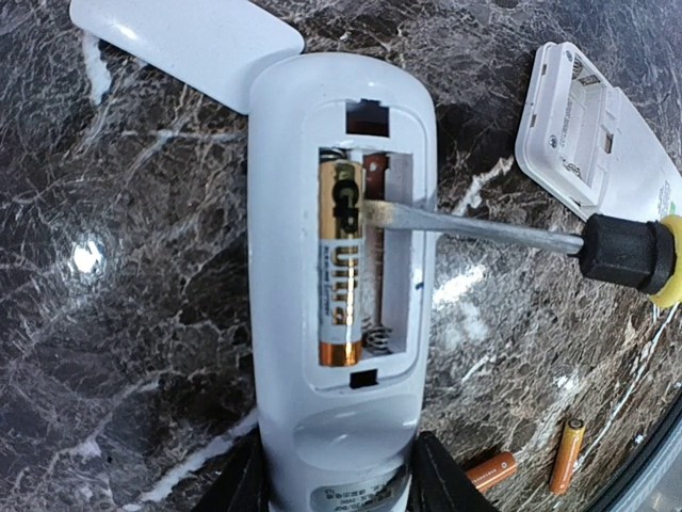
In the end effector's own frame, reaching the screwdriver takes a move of 2.0 inches to the right, 2.6 inches up and 0.5 inches back.
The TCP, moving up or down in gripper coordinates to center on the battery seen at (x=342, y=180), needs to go 2.8 inches up.
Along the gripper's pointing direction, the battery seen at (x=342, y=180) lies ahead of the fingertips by 0.3 inches.
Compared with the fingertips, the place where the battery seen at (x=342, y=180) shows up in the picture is higher.
